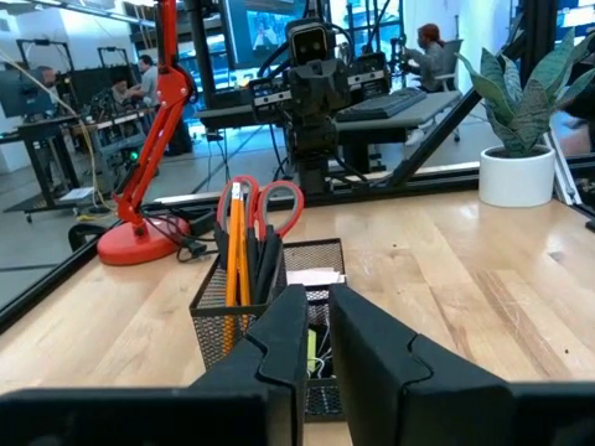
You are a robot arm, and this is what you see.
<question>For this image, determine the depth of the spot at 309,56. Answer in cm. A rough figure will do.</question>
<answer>Maybe 54 centimetres.</answer>
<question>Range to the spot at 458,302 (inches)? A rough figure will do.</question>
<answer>Close to 16 inches.</answer>
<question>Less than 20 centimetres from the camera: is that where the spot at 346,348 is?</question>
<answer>Yes</answer>
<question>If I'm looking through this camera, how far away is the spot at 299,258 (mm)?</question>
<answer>The depth is 430 millimetres.</answer>
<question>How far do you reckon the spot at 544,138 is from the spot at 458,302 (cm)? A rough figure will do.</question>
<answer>Around 36 centimetres.</answer>
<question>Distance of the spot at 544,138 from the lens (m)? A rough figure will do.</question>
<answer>Approximately 0.61 metres.</answer>
